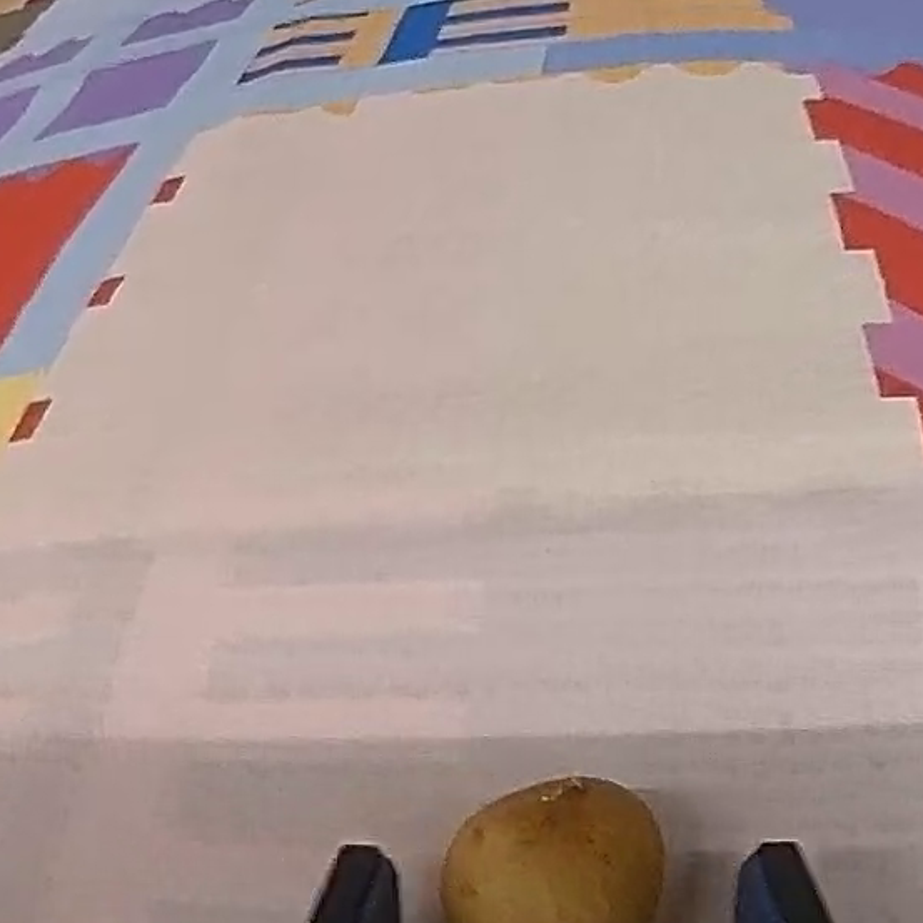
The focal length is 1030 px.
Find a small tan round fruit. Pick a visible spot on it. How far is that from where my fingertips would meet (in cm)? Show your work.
Where the fingertips would meet: pixel (575, 880), depth ≈ 12.9 cm
Small tan round fruit: pixel (554, 873), depth ≈ 11.3 cm
Forward = object depth - fingertip depth = 11.3 - 12.9 = -1.6 cm
Right of the fingertips ≈ -0.3 cm
Down from the fingertips ≈ -0.5 cm
Straight-line distance = √(forward² + right² + down²) = √((-1.6)² + (-0.3)² + (-0.5)²) = 1.7 cm
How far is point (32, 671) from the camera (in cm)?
16.9
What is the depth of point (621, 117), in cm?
26.1
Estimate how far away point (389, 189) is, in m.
0.25
